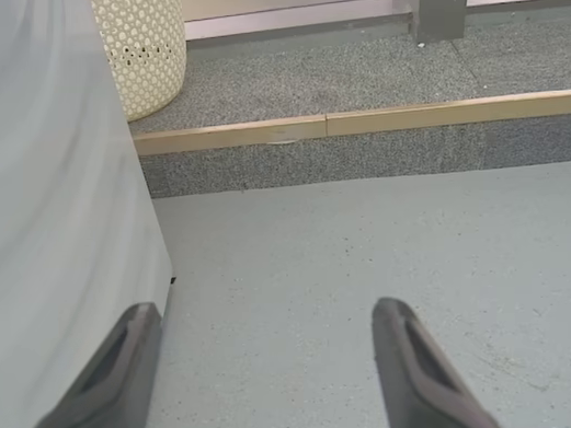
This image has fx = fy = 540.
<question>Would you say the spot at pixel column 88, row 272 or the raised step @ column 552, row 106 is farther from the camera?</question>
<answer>raised step @ column 552, row 106</answer>
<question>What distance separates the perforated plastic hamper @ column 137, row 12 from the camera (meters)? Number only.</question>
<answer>0.762</answer>
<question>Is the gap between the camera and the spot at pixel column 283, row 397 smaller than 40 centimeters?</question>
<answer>no</answer>
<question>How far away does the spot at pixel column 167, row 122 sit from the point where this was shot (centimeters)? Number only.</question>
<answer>88.2</answer>
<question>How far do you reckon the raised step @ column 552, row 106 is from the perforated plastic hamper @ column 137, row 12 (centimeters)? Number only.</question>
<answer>62.4</answer>
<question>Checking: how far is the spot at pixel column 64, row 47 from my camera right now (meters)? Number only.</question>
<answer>0.451</answer>
